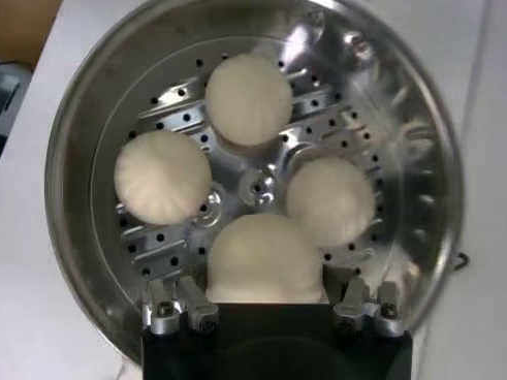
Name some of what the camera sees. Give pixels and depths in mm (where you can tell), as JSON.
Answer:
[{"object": "held baozi", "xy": [263, 261]}, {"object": "steamer", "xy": [92, 124], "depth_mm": 260}]

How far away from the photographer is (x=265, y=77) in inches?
10.91

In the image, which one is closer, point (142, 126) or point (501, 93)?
point (142, 126)

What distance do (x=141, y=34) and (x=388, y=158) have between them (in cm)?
23.7

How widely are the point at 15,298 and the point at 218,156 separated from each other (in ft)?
1.02

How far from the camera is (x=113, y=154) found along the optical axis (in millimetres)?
287

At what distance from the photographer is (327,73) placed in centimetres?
32.6

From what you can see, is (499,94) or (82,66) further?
(499,94)

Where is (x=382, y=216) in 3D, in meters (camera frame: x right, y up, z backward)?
(0.119, -0.024, -0.313)

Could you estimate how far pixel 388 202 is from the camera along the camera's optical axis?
314 mm

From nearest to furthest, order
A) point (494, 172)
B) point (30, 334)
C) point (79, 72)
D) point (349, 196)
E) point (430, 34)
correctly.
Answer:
point (79, 72)
point (349, 196)
point (30, 334)
point (494, 172)
point (430, 34)

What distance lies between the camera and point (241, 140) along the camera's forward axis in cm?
29.2

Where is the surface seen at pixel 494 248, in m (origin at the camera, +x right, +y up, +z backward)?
(0.323, -0.079, -0.452)

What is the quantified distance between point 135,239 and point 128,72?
0.14 m

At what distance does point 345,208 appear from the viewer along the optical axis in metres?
0.27

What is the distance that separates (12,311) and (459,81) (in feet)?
2.28

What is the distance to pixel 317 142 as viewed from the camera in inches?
12.46

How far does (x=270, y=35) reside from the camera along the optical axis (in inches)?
12.34
